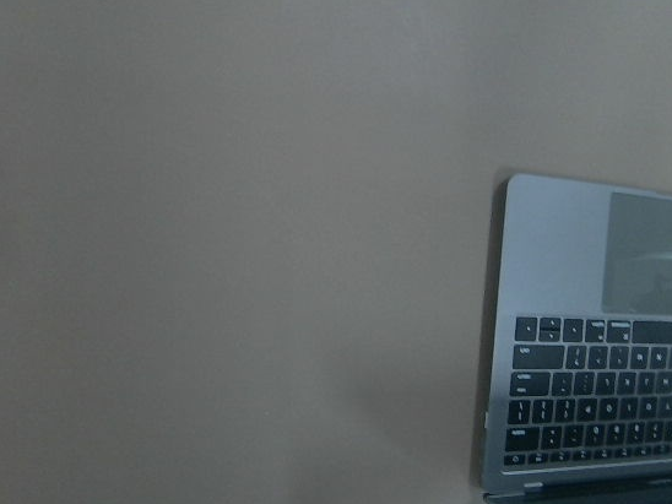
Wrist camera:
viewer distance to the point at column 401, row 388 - 0.357 m
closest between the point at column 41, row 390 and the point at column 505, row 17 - The point at column 41, row 390
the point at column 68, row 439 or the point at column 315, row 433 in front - The point at column 68, row 439
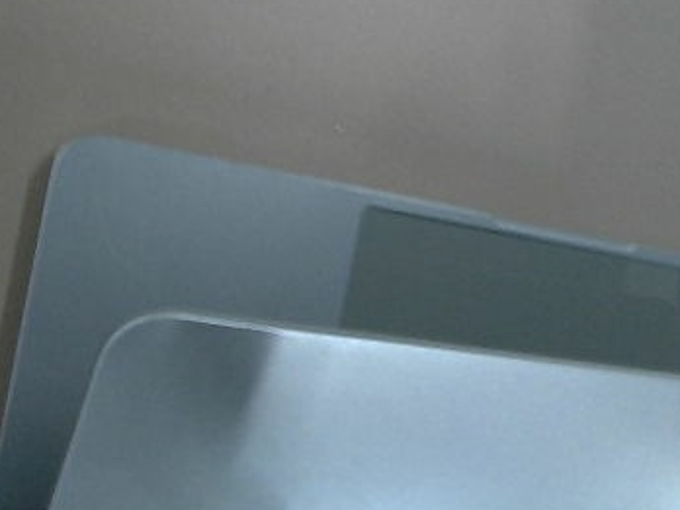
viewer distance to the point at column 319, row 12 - 0.252 m
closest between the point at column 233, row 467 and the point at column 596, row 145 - The point at column 233, row 467
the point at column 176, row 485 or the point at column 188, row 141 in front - The point at column 176, row 485
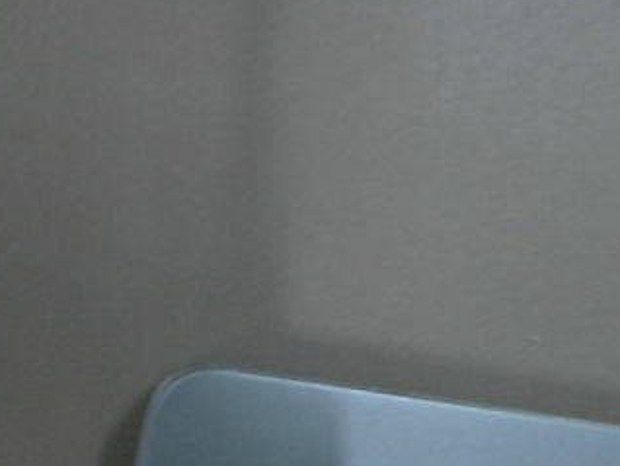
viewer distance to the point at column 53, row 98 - 0.163 m
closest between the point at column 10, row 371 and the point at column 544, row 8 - The point at column 10, row 371
